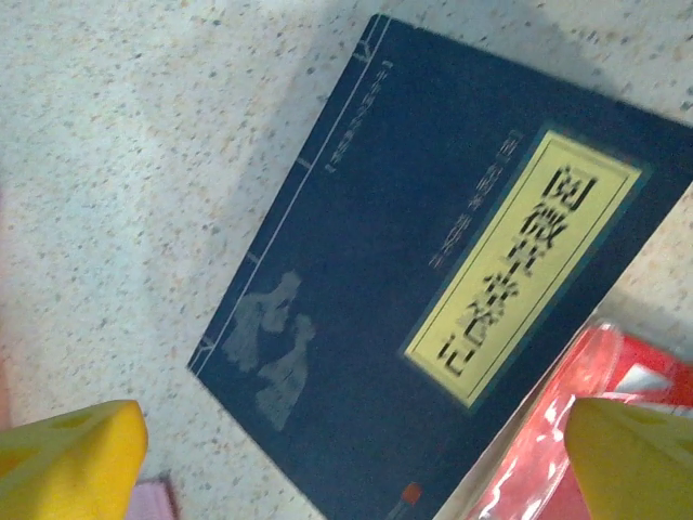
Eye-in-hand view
From the lens, the point at (95,230) is about 10 in away.
From the lens, the point at (553,353) is about 5 in away.
From the lens, the point at (301,116) is about 8 in away.
From the lens, the point at (354,288) is about 7 in away.
From the lens, the point at (206,125) is about 9 in away.
